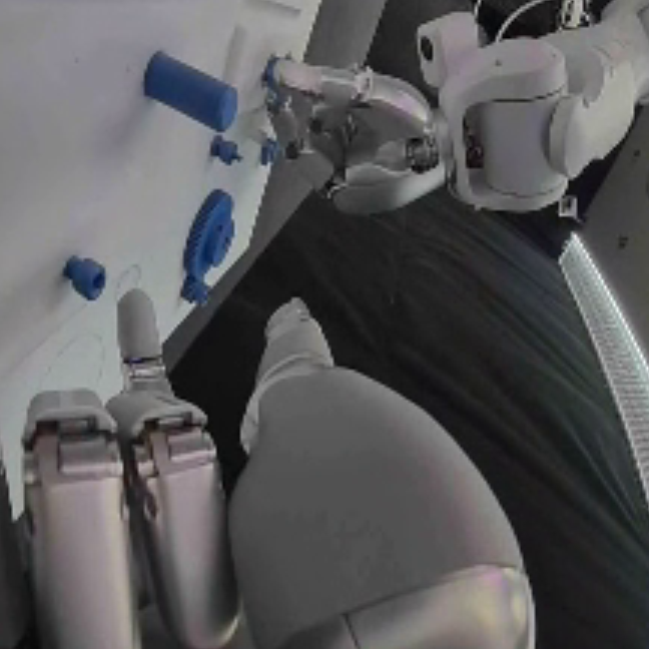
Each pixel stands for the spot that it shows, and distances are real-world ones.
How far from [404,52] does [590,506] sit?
1398 millimetres

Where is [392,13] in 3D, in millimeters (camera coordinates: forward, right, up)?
(1271, 264, 867)

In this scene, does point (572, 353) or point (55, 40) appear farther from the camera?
point (572, 353)

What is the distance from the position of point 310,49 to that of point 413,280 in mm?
1208

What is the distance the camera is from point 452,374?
128.5 centimetres

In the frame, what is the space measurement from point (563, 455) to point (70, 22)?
1553 millimetres

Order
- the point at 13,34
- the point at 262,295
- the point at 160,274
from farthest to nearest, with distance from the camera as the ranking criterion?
the point at 262,295
the point at 160,274
the point at 13,34

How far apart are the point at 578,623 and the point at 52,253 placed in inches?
48.99

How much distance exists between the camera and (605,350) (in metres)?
1.915

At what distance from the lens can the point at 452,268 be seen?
1795 mm

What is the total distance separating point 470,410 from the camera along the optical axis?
47.48 inches

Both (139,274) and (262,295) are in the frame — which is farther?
(262,295)

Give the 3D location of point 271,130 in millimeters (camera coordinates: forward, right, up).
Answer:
(362, -46, 146)

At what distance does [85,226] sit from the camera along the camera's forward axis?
0.465ft

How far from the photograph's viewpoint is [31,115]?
93 millimetres

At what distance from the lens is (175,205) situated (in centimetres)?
24.2

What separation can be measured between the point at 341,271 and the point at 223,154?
1.127 metres

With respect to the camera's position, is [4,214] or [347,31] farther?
[347,31]

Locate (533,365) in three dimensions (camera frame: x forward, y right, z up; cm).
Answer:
(156.2, 86.2, -12.3)

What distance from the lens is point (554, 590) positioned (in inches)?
35.18

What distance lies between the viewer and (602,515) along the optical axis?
3.811 feet

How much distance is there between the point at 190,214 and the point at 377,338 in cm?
99.5

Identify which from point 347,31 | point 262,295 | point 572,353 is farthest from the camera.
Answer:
point 572,353
